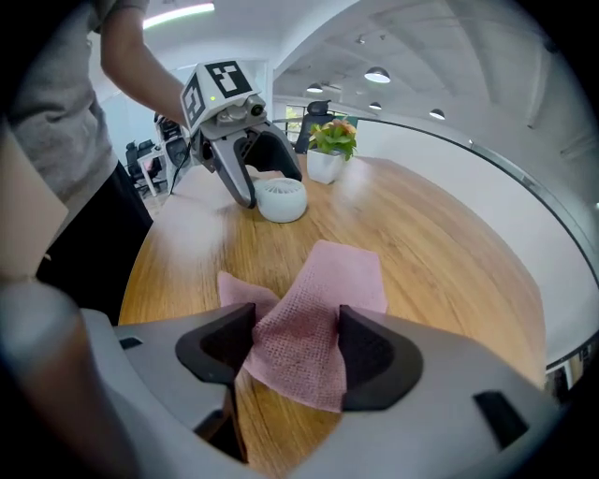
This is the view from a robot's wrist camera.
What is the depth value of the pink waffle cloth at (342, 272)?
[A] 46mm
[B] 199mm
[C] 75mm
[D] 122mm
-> D
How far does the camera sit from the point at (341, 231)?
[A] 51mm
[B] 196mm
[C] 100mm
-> B
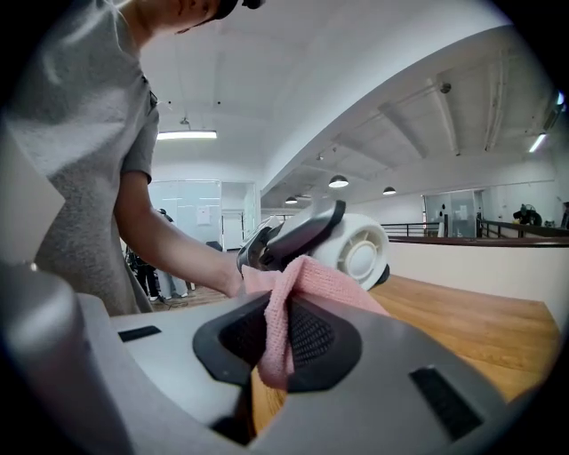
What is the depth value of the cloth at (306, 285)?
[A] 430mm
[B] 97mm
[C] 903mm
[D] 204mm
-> B
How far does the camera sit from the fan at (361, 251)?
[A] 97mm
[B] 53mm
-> A
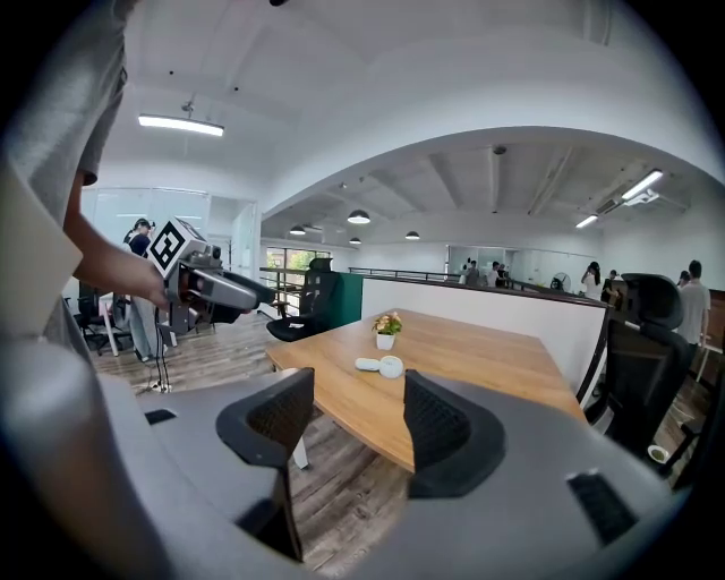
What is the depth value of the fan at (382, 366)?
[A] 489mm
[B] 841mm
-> A
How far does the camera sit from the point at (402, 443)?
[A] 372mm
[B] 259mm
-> B
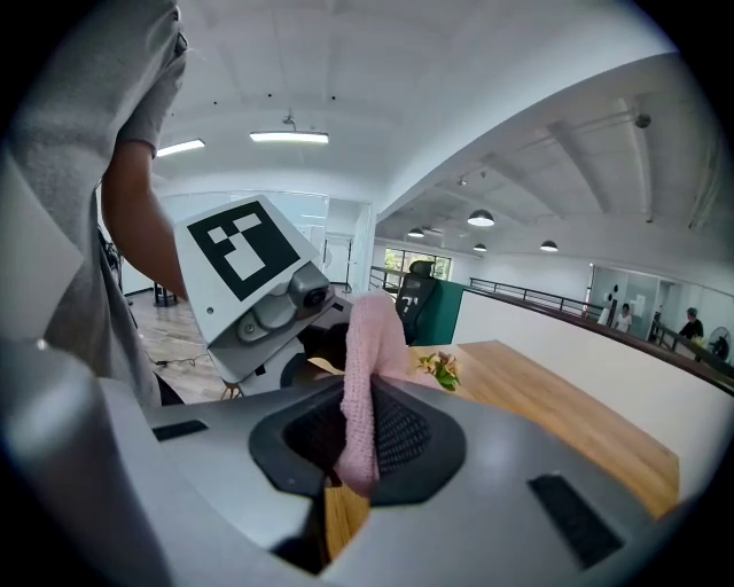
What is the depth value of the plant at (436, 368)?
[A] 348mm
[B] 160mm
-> A
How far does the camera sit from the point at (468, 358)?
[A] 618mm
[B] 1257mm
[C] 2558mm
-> A
